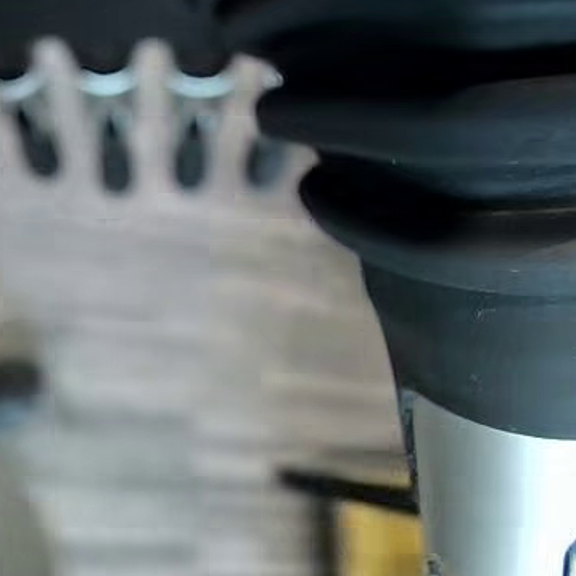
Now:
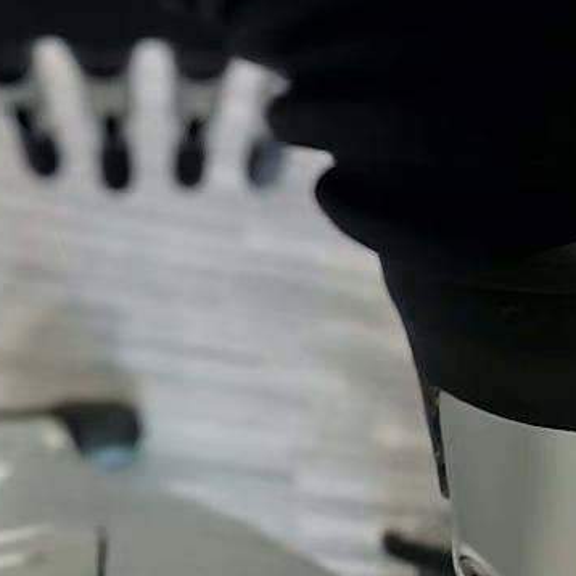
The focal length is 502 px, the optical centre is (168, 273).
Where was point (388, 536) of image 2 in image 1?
[283, 470]
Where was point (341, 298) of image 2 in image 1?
[237, 251]
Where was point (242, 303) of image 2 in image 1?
[139, 258]
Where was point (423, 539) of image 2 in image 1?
[312, 471]
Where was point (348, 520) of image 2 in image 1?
[241, 457]
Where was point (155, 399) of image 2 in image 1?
[52, 354]
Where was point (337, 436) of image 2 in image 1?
[231, 381]
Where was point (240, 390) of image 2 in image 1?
[138, 341]
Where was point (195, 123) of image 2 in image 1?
on the gripper
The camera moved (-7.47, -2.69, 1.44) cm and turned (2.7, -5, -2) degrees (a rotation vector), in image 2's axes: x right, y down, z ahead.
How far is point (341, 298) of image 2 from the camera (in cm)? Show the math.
Match in image 1: (237, 251)
Lens distortion: small
With the camera's turn undone = (237, 251) rotated by (-2.7, 5, 2) degrees = (283, 278)
Shift in x = 283 - 341 = -58 px
Pixels from centre = 283 - 168 = 115 px
Depth = (focal length × move right - pixels from centre × move ahead) / shift = (502 × (-7.47) - 115 × 1.44) / (-58) = (-3749.94 - 165.6) / (-58) = -3915.54 / (-58) = 67.5 cm
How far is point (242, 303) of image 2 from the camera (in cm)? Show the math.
Match in image 1: (139, 258)
Lens distortion: small
With the camera's turn undone = (139, 258) rotated by (-2.7, 5, 2) degrees = (183, 281)
Shift in x = 183 - 242 = -59 px
Pixels from centre = 183 - 168 = 15 px
Depth = (focal length × move right - pixels from centre × move ahead) / shift = (502 × (-7.47) - 15 × 1.44) / (-59) = (-3749.94 - 21.6) / (-59) = -3771.54 / (-59) = 63.9 cm
